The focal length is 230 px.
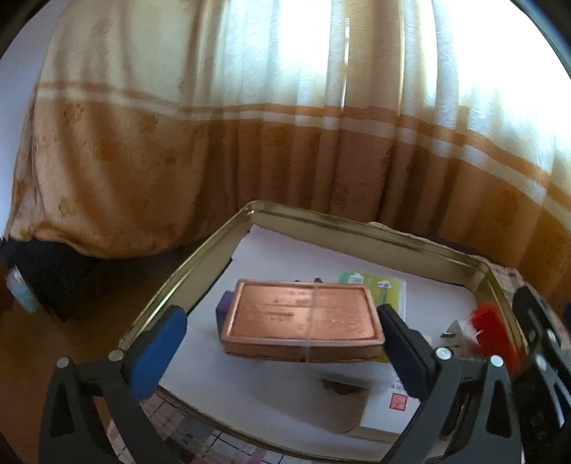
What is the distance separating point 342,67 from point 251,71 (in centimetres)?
42.6

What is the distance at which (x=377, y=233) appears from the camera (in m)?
0.214

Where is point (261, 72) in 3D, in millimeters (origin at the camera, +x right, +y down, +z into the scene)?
(-82, -588, 664)

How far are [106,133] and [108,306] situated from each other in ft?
2.544

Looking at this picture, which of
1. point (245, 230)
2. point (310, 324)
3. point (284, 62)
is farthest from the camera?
point (284, 62)

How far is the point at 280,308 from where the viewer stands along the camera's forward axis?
99mm

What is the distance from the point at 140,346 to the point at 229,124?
98.2cm

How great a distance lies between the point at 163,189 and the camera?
836 millimetres

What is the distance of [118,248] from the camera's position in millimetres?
716

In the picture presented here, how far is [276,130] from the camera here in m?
0.692

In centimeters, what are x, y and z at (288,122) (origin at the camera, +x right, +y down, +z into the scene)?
(1.2, -35.2, 65.8)

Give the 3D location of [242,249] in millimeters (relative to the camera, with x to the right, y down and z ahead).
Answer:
(-43, 18, 222)

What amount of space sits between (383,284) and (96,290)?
4.219 ft

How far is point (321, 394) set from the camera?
11.3 cm

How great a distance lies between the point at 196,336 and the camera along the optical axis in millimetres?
138

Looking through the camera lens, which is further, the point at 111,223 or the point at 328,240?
the point at 111,223

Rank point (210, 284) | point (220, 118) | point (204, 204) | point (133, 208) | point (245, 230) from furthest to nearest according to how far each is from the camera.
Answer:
1. point (204, 204)
2. point (220, 118)
3. point (133, 208)
4. point (245, 230)
5. point (210, 284)

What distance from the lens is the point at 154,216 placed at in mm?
837

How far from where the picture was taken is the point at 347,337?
0.276ft

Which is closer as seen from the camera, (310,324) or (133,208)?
(310,324)

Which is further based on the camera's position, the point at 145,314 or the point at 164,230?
the point at 164,230

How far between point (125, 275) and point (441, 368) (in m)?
1.281

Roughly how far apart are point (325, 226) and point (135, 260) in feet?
3.947
